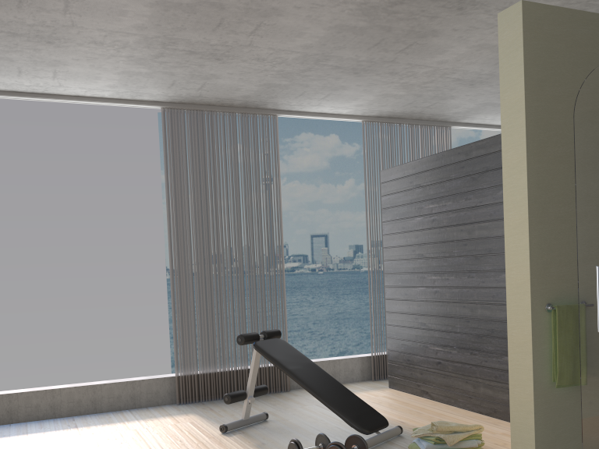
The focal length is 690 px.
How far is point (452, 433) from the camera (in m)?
4.333
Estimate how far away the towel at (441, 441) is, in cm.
442.3
